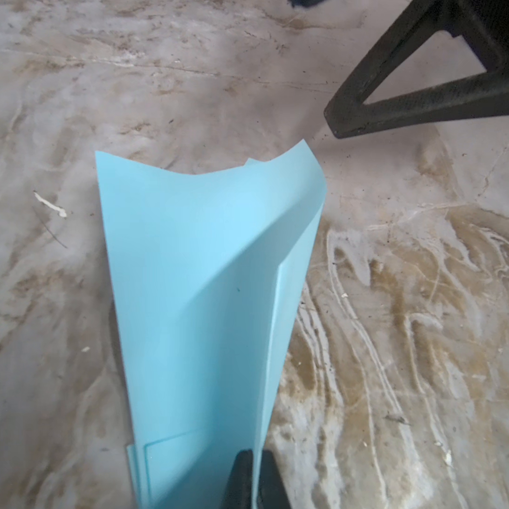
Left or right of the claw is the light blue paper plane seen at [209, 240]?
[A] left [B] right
[A] left
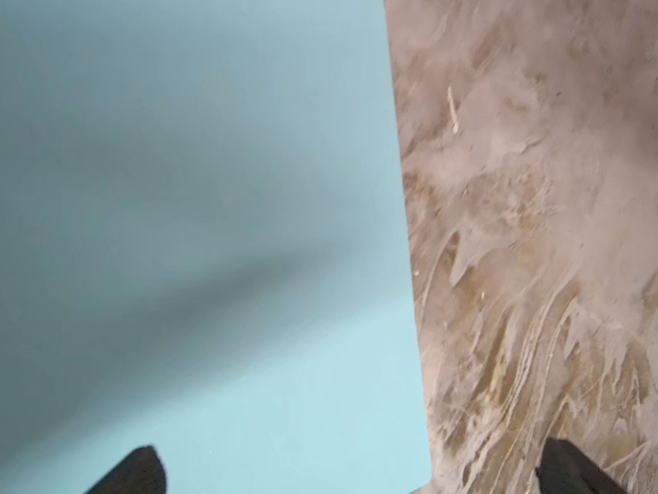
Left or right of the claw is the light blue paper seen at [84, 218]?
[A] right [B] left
[B] left
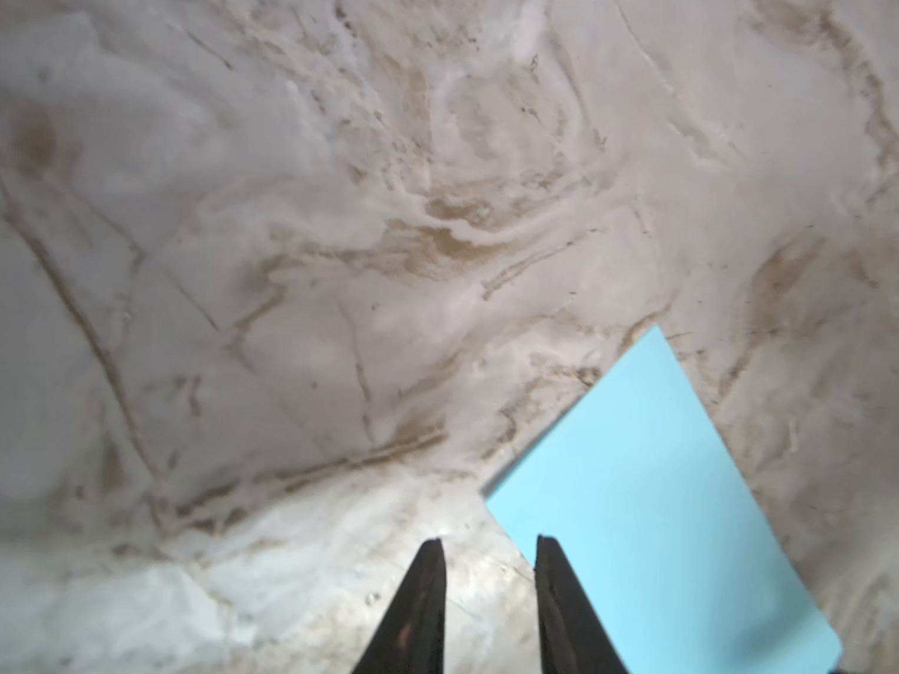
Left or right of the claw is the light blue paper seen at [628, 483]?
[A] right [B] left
[A] right
